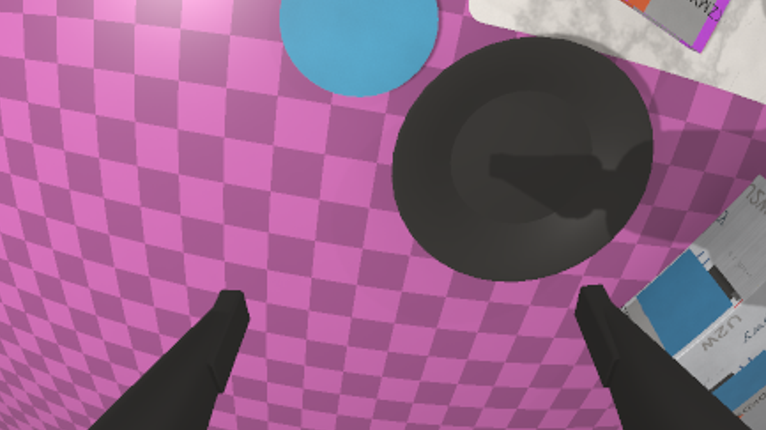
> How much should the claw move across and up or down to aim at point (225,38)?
left: 10.4 centimeters, up: 5.4 centimeters
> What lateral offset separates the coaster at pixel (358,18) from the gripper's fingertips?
left: 2.7 centimeters
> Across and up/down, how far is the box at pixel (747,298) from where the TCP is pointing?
right: 21.5 centimeters, down: 9.1 centimeters
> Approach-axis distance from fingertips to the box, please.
8.6 centimeters
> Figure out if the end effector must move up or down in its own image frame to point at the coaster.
up
